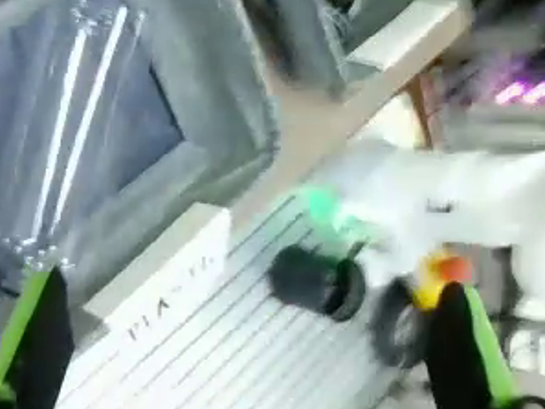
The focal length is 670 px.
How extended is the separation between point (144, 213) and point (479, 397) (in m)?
0.447

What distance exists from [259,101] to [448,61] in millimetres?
1676

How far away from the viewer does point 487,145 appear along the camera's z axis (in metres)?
2.165

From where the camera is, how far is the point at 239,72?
504 millimetres

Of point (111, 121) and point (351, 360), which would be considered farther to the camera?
point (351, 360)

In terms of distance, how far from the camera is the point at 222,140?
0.559 meters

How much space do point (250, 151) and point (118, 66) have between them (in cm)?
12.8

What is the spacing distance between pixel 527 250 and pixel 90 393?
495 mm

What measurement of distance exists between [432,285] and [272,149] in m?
0.540

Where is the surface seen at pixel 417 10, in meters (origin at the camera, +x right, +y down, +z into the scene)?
(0.154, -0.200, 0.666)

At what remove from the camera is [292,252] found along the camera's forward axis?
2.829 feet

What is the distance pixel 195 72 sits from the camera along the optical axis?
0.530 metres

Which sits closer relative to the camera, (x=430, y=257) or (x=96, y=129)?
(x=96, y=129)

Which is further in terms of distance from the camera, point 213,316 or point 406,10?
point 213,316

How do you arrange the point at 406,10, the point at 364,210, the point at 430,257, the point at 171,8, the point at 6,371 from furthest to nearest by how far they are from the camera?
the point at 430,257, the point at 364,210, the point at 406,10, the point at 171,8, the point at 6,371

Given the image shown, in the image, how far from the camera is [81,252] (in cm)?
50.5

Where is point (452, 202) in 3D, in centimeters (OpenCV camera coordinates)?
(21.8, 0.0, 79.0)

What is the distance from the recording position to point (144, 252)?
0.502 m

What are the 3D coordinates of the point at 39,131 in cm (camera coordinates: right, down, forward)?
(-17.3, -5.3, 47.3)

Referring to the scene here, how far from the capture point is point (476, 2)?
6.420 ft

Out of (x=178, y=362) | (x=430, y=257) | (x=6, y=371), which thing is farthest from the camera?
(x=430, y=257)

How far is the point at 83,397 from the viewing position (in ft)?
2.288

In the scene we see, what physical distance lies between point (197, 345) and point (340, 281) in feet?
0.634
